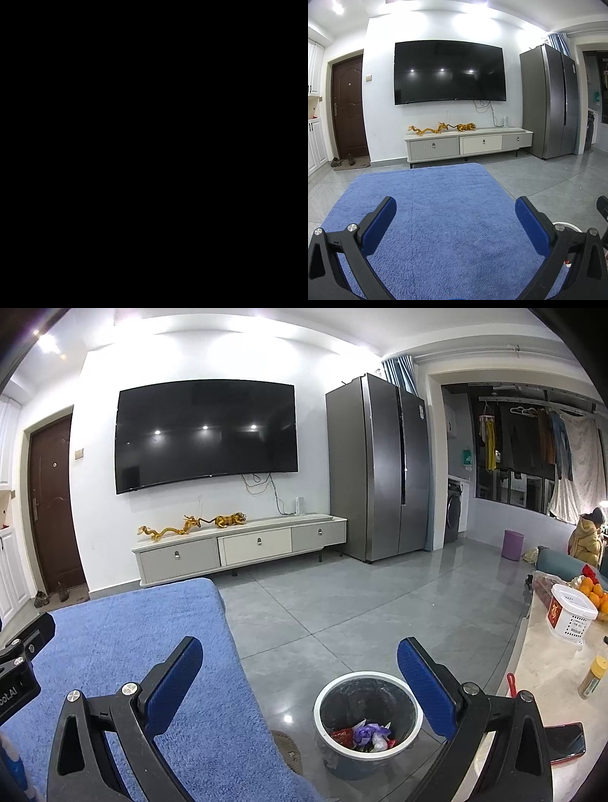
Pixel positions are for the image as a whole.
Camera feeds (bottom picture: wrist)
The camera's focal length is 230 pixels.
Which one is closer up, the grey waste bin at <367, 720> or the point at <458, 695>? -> point at <458, 695>
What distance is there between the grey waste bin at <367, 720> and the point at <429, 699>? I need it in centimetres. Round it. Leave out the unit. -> 62
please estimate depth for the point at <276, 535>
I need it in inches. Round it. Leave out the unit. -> 73
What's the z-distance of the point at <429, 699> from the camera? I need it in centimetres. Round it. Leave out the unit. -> 7
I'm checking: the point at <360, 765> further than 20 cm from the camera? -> yes
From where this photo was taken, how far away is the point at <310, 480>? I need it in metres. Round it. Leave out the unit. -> 2.17
